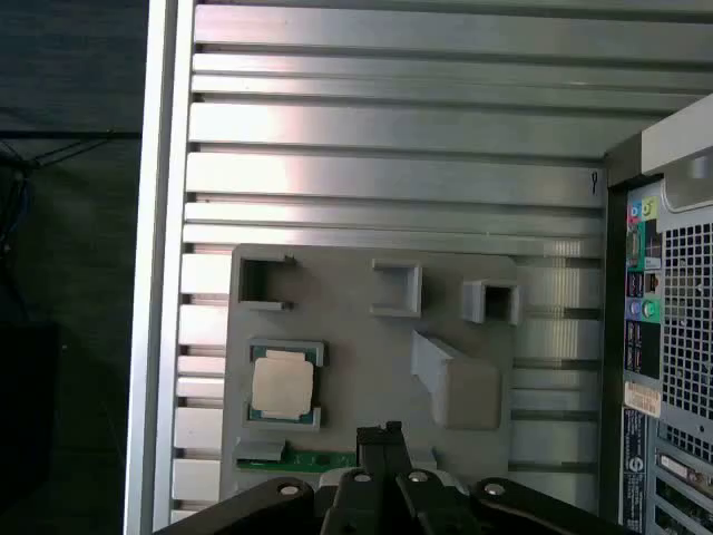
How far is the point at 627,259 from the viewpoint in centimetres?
32.4

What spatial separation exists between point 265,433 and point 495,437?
0.571ft

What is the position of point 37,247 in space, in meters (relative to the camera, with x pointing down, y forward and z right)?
(-0.067, 1.202, -0.871)

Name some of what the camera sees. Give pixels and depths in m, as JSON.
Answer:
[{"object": "case wall", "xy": [668, 334], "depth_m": 0.279}, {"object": "green board strip", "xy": [313, 458], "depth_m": 0.322}, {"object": "cpu", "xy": [281, 383], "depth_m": 0.320}]

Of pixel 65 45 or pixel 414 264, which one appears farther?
pixel 65 45

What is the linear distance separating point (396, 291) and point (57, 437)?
125.7 cm

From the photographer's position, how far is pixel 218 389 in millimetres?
342

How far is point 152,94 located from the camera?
13.70 inches

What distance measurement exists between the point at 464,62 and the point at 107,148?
116.9 centimetres

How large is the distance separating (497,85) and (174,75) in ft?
0.842

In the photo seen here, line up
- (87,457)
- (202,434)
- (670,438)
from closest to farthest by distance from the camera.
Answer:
(670,438)
(202,434)
(87,457)

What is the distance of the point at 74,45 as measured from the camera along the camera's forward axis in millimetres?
1217

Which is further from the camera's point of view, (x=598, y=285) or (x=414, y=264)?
(x=598, y=285)

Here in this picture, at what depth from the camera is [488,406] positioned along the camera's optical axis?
19.6 cm

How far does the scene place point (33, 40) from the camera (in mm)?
1219

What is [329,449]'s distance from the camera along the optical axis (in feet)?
1.094

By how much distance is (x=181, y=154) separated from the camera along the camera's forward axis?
0.347 meters

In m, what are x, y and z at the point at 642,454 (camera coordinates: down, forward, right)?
(0.134, 0.321, 0.212)
